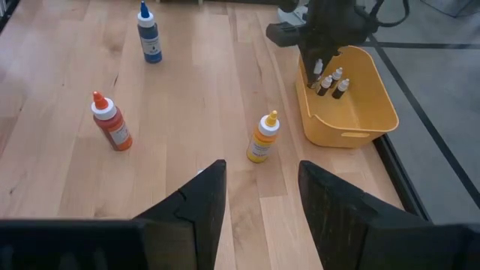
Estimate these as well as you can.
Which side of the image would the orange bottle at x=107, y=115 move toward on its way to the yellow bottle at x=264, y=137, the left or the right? Right.
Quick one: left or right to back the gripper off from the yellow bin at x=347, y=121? Left.
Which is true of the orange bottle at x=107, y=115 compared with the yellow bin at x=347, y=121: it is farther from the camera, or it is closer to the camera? Closer.
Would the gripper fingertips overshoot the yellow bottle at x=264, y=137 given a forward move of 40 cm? Yep.
